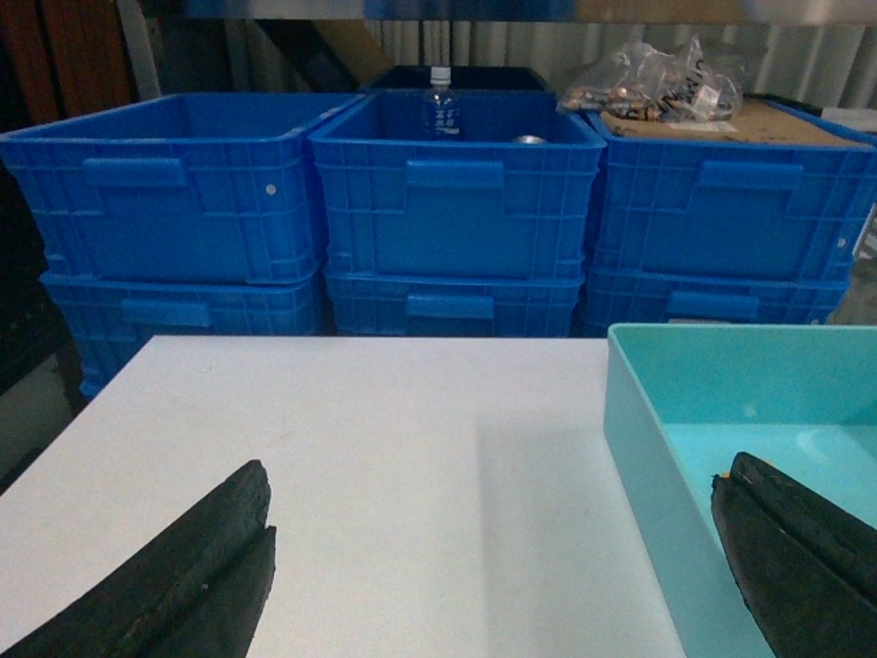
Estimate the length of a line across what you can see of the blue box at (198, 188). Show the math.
Real span ≈ 30.6 cm
Opposite edges: (22, 188), (321, 188)
Span in the image = 321 − 22 = 299 px
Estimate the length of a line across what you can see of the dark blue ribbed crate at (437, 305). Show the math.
Real span ≈ 29.3 cm
Opposite edges: (332, 302), (572, 310)
Span in the image = √((572 − 332)² + (310 − 302)²) = 240 px
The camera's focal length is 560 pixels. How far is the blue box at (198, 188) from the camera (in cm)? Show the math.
Depth = focal length × real span ÷ span in the image = 560 × 30.6 ÷ 299 = 57.3 cm
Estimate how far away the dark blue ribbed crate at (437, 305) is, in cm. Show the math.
Depth = focal length × real span ÷ span in the image = 560 × 29.3 ÷ 240 = 68.4 cm
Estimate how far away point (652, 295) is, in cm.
68.6
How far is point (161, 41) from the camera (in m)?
0.86
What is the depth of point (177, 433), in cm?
49.2
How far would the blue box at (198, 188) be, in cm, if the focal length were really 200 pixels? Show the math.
Depth = focal length × real span ÷ span in the image = 200 × 30.6 ÷ 299 = 20.5 cm
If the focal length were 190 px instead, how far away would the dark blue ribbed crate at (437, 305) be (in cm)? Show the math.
Depth = focal length × real span ÷ span in the image = 190 × 29.3 ÷ 240 = 23.2 cm
